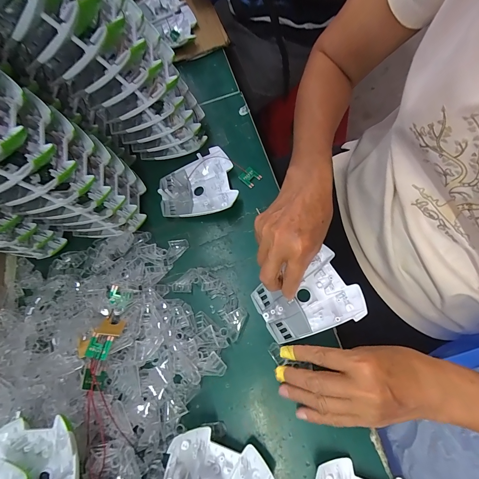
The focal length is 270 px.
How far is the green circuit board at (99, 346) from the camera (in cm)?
30.8
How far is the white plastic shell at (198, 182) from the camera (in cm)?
39.3
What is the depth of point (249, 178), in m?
0.397
